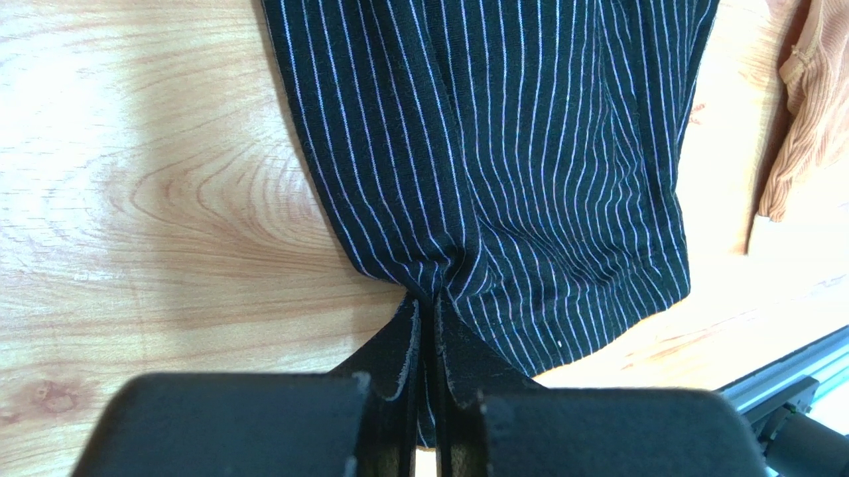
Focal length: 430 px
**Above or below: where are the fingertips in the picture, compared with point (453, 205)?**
Below.

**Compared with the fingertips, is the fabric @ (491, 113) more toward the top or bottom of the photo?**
Top.

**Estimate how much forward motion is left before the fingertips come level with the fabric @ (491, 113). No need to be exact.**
2 inches.

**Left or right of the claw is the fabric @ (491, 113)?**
Right.

